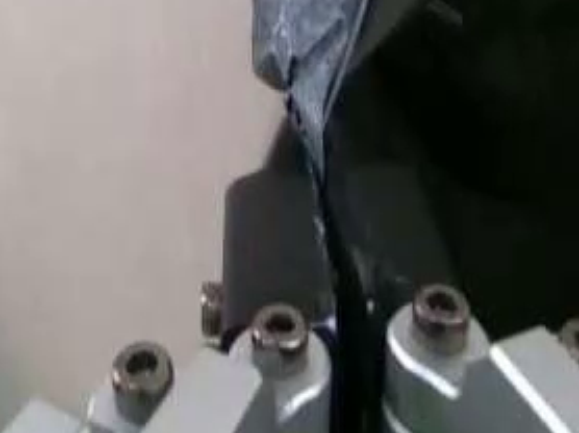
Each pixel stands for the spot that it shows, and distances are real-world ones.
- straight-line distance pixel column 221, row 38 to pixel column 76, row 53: 0.136 m
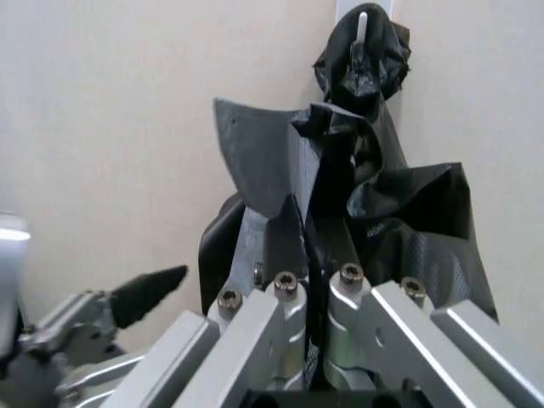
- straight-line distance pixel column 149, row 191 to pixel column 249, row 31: 0.217 m
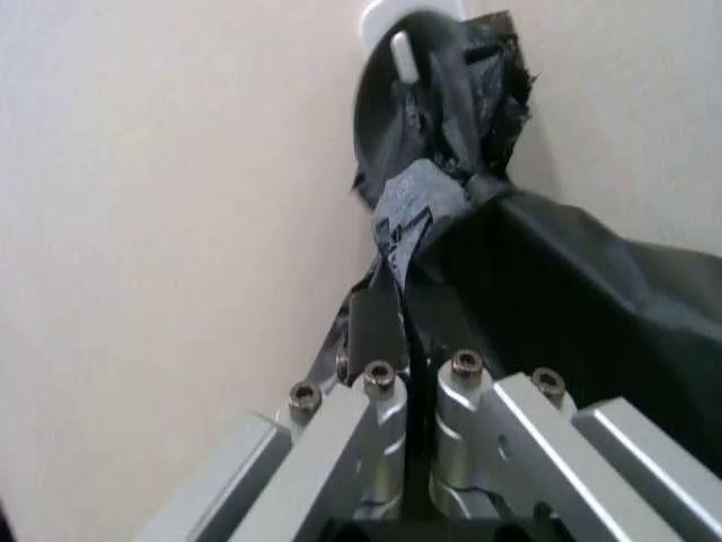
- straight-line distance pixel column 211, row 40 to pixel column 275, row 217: 0.093 m
